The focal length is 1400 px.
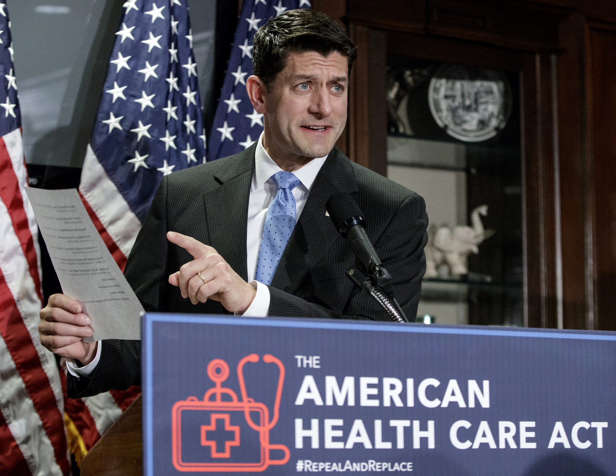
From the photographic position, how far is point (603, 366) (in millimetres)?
1902

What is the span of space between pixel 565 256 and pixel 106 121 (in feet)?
7.79

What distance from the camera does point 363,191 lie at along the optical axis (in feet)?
11.5

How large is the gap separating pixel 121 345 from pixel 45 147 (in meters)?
2.32

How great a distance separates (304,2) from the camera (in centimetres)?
543

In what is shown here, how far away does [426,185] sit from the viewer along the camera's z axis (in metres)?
6.16

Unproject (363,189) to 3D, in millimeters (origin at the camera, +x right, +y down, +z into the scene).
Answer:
(138, -122, 3510)

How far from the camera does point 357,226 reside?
2.39 meters

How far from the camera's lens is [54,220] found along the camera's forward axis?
88.5 inches

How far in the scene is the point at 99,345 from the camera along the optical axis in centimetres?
287

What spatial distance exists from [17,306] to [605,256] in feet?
9.81

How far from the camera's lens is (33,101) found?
17.0 feet

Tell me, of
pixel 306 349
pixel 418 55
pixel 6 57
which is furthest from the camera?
pixel 418 55

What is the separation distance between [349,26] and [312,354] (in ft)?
13.5

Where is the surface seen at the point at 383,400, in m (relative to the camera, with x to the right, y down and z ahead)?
(0.09, 0.20, 1.71)

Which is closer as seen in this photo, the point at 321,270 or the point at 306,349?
the point at 306,349

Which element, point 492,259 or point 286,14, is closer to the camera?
point 286,14

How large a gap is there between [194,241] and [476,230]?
407 centimetres

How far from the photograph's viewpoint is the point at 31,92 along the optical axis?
518 cm

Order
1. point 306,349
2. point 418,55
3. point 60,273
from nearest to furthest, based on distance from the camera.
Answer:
point 306,349, point 60,273, point 418,55

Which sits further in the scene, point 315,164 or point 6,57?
point 6,57

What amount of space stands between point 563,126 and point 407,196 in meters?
2.99

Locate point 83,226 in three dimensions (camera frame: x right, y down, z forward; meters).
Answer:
(-0.36, -0.02, 2.23)
